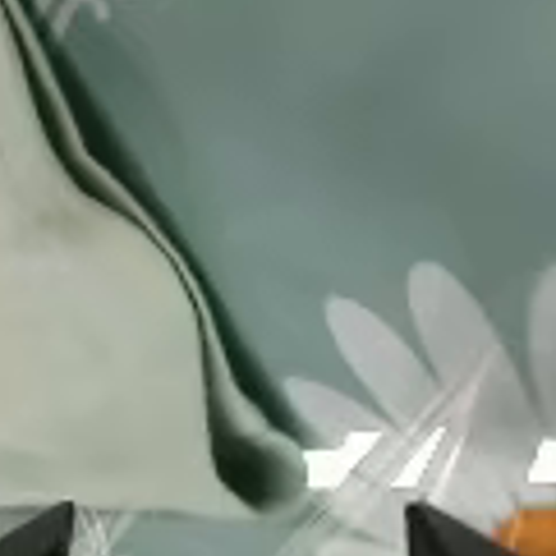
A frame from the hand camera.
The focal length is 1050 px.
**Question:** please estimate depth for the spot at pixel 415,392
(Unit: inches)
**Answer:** 6.7 inches

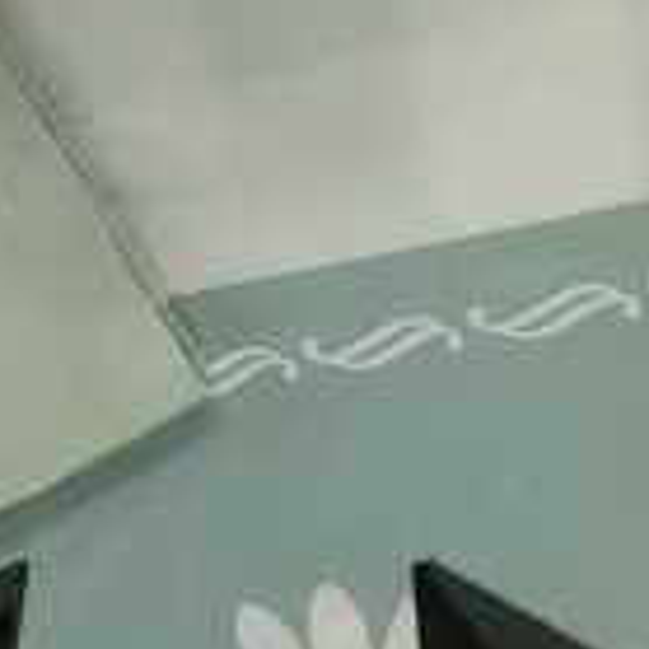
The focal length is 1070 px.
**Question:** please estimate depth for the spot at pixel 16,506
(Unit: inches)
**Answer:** 10.0 inches

